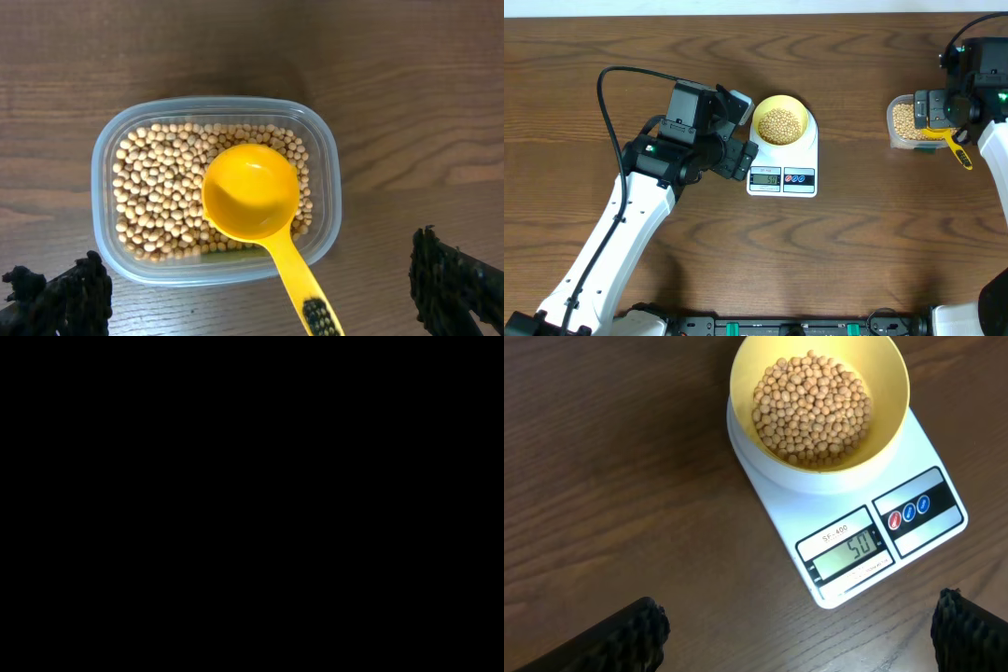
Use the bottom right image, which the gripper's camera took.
I want to know the distance between the gripper fingertips and the white rectangular digital scale @ [808, 525]. Measure in metres. Digits only.
Answer:
0.164
